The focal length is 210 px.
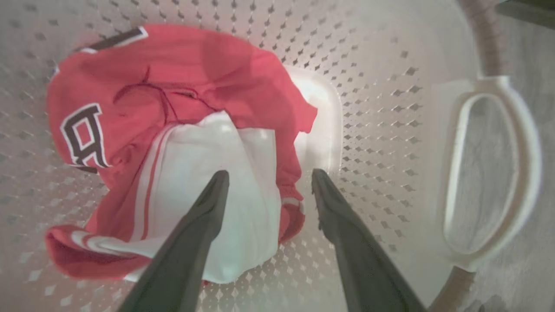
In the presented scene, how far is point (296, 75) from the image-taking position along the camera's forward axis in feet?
0.70

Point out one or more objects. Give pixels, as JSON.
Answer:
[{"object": "white loop handle", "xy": [490, 169]}]

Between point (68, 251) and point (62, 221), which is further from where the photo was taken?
point (62, 221)

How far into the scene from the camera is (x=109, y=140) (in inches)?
6.55

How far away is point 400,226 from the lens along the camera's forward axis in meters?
0.16

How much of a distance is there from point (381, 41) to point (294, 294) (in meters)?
0.20

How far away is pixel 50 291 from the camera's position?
0.435 ft

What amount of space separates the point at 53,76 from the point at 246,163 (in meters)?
0.14

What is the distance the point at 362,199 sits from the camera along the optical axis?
0.656 ft

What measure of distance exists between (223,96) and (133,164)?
0.09 metres

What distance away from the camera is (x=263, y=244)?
0.517 ft

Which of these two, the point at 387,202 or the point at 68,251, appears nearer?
the point at 68,251

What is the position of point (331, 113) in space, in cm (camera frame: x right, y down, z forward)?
(6.0, -4.0, 23.3)

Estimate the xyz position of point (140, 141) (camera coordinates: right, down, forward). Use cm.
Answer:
(-11.2, -0.7, 17.5)

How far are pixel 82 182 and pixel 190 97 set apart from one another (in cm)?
11.7

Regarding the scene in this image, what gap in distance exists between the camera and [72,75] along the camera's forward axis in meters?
0.14

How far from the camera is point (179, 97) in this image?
17.9 centimetres

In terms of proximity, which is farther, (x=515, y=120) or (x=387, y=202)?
(x=387, y=202)
